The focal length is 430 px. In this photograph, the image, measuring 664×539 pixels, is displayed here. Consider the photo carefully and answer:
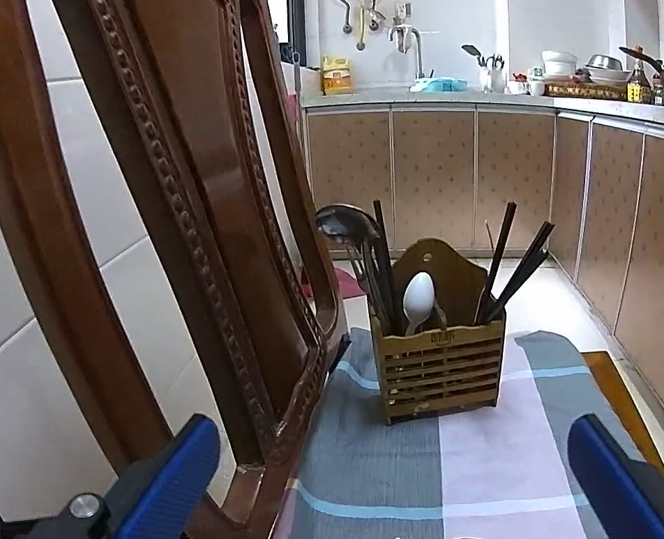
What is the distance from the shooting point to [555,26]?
5.595 ft

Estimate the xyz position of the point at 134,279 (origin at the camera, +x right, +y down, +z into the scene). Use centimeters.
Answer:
(-37.0, 1.5, 74.0)

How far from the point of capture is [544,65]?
1.723 metres

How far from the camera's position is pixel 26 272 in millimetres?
174

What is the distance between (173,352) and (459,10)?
7.373 feet

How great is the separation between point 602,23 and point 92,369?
246.0cm

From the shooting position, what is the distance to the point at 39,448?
0.465m

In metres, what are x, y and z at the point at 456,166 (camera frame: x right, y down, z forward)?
(0.568, -0.484, 1.898)

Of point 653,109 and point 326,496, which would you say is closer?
point 326,496

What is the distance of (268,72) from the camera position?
482mm

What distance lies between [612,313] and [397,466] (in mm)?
1186

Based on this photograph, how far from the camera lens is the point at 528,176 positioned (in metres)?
1.846

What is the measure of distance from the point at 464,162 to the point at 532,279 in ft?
2.055

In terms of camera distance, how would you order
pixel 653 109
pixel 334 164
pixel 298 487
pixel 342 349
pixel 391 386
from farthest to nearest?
1. pixel 334 164
2. pixel 653 109
3. pixel 342 349
4. pixel 391 386
5. pixel 298 487

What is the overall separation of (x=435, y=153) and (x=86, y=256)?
1.875 m

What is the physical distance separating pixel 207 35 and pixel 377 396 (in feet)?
1.537

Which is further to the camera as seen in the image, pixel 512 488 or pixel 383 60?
pixel 383 60

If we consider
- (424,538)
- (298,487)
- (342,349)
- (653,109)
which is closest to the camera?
(424,538)

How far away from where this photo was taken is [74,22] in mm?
211

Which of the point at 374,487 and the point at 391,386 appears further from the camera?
the point at 391,386

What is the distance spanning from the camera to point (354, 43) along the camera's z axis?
2234 millimetres

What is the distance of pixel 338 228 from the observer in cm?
43.0

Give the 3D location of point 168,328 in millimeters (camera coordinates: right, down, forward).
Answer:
(-344, 118, 845)
